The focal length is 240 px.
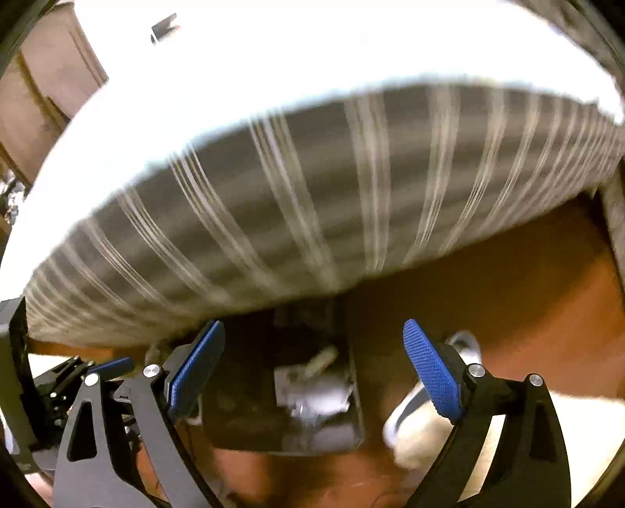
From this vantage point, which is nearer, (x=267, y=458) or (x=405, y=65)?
(x=405, y=65)

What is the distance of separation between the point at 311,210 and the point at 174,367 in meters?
0.097

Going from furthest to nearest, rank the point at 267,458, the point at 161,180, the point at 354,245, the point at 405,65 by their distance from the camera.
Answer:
the point at 267,458 > the point at 354,245 > the point at 161,180 > the point at 405,65

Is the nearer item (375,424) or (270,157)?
(270,157)

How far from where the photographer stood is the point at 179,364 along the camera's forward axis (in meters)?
0.073

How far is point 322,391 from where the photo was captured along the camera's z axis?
0.381 m

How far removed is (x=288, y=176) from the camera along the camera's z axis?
10.4 cm

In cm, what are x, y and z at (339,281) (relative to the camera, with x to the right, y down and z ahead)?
(2.5, 2.1, 21.1)

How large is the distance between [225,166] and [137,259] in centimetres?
8.7

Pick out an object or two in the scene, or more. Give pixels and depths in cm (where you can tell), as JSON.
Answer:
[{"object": "white slipper", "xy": [391, 429]}, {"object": "red-brown floor", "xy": [488, 293], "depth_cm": 41.3}]

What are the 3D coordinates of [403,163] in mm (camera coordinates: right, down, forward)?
(46, -47, 108)

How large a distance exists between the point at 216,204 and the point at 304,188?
43mm

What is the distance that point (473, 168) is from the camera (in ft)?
0.378

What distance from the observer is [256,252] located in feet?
0.461

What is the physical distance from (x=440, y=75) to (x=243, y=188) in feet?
0.346

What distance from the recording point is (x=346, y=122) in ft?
0.287

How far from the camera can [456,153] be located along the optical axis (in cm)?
10.5

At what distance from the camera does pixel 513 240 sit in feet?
1.456
